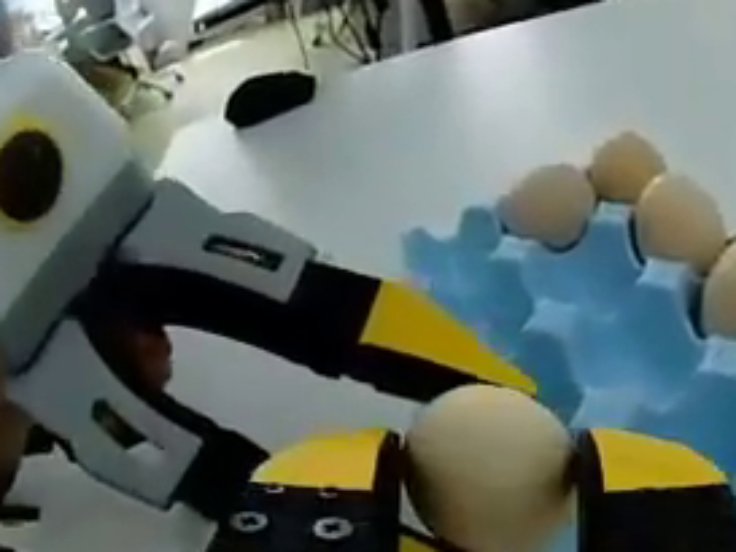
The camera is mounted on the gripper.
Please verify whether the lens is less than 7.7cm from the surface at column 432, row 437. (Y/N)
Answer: N
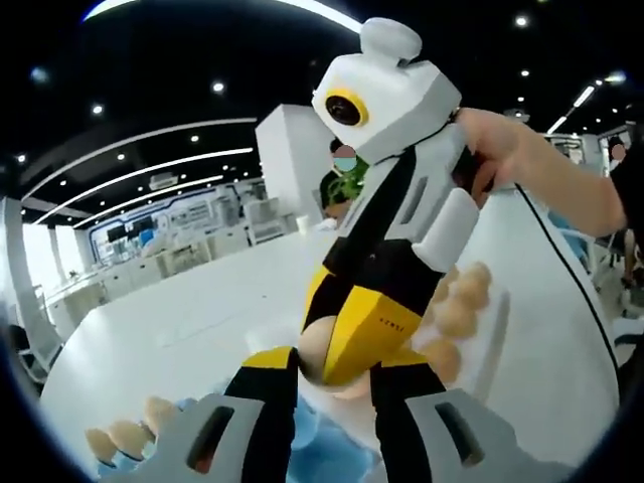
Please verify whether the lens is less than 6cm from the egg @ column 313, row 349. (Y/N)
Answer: N
